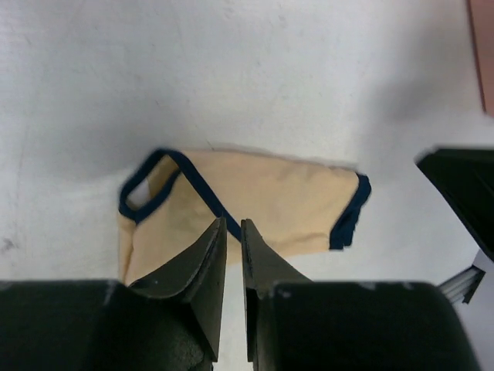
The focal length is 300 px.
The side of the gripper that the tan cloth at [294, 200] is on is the right.
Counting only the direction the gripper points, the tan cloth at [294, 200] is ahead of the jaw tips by 7 centimetres.
